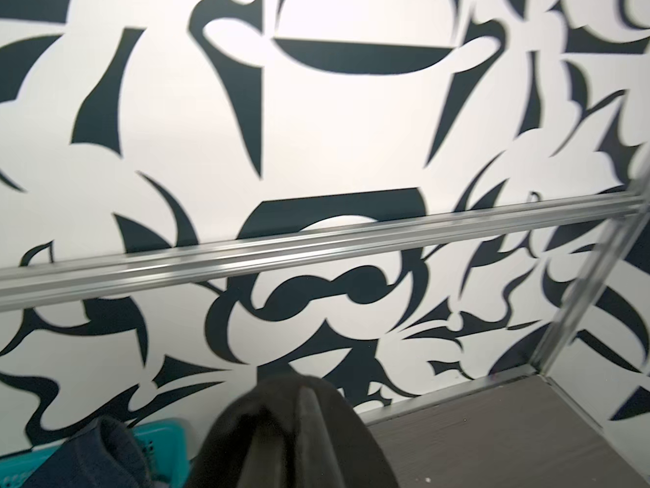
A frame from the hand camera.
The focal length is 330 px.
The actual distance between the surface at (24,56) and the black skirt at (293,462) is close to 0.347 meters.
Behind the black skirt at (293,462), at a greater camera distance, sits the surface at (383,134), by 0.342 meters.
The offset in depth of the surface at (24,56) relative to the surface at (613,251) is -0.496 meters.
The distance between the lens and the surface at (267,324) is 0.511 meters.
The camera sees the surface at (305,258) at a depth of 0.434 meters.
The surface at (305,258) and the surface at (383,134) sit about 0.176 meters from each other.
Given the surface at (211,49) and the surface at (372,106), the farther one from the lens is the surface at (372,106).
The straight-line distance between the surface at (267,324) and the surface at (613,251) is 0.700 meters.
